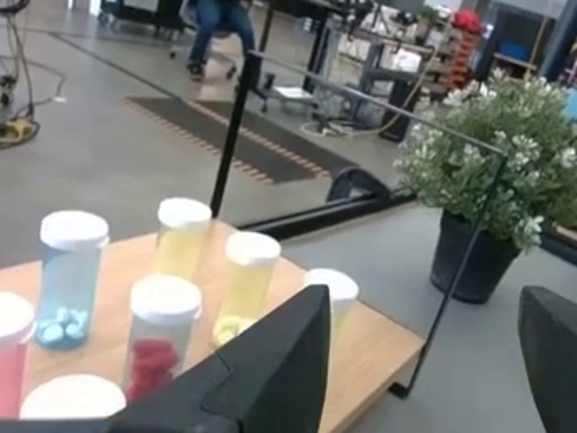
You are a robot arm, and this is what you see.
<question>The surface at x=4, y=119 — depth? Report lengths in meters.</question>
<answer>Approx. 2.563 meters</answer>
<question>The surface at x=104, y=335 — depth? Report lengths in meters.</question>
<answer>Approx. 0.267 meters</answer>
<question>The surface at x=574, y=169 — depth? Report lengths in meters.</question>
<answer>Approx. 0.427 meters</answer>
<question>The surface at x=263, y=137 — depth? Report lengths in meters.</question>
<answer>Approx. 2.918 meters</answer>
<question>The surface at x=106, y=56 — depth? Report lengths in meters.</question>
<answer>Approx. 3.743 meters</answer>
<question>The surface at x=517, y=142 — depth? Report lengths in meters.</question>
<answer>Approx. 0.411 meters</answer>
